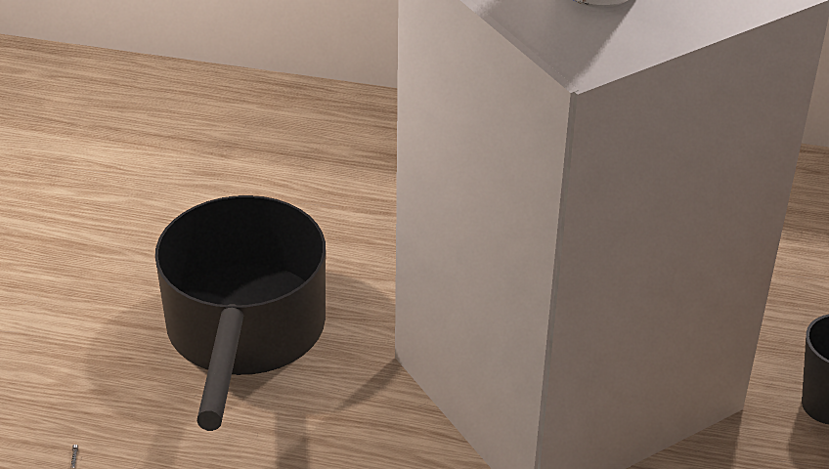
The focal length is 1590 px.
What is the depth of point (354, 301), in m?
1.668
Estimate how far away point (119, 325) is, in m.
1.635
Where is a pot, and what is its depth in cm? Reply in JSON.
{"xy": [240, 271], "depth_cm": 169.5}
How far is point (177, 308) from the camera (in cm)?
155.4
